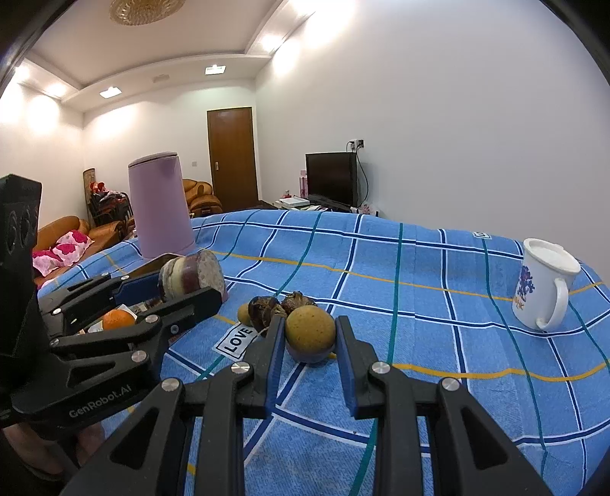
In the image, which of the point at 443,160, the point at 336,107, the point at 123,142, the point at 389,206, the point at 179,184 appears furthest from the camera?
the point at 123,142

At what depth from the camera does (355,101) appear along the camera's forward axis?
159.1 cm

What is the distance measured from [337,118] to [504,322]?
2159mm

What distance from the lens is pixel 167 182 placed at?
0.397 meters

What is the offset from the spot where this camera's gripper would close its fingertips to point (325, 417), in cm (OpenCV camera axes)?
(1.3, 8.1, 2.0)

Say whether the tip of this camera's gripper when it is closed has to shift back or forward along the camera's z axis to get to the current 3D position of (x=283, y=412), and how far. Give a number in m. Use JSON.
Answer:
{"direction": "forward", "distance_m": 0.025}

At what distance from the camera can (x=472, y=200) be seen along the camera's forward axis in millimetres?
1028

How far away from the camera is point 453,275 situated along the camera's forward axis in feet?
1.019

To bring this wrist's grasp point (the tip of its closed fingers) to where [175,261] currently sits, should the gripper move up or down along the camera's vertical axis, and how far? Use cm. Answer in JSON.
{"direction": "up", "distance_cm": 3.7}

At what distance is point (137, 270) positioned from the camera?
300 millimetres

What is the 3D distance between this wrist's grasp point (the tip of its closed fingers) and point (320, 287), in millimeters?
192

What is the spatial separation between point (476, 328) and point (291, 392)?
0.216 m

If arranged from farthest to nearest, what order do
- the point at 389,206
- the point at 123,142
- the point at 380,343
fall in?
the point at 123,142 → the point at 389,206 → the point at 380,343

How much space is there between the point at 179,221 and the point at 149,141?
4271 millimetres

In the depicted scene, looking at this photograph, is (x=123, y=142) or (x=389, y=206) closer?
(x=389, y=206)

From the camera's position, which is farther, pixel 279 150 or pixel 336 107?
pixel 279 150

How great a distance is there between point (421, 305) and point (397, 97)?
1.601 m

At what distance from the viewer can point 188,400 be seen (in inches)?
2.41

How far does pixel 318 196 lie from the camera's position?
224.0 centimetres

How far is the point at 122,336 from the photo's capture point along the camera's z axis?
78 mm

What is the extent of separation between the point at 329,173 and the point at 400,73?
1.083 m

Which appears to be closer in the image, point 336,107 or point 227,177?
point 336,107

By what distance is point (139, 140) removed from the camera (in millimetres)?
2993

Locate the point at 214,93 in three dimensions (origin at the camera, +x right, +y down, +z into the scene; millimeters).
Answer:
(-1770, -3209, 3328)

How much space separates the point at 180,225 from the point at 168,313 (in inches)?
16.16

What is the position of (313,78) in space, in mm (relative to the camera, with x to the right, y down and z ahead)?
(63, -2006, 1962)

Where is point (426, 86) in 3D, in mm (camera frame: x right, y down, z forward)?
(734, -1090, 999)
